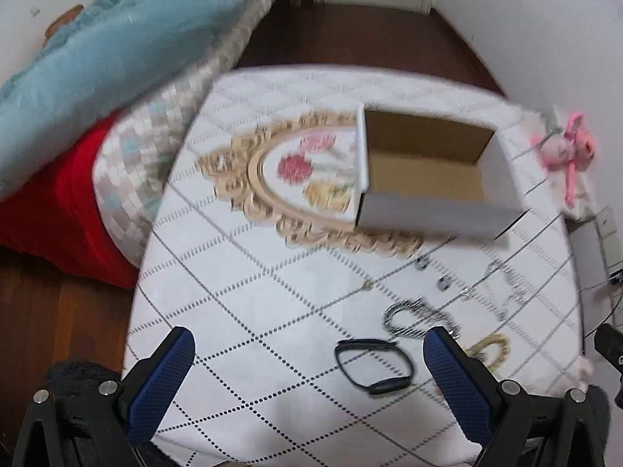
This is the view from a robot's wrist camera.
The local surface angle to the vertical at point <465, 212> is 0°.
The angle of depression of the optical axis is 65°.
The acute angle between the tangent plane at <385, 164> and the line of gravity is 89°.
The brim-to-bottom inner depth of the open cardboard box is 67 mm.
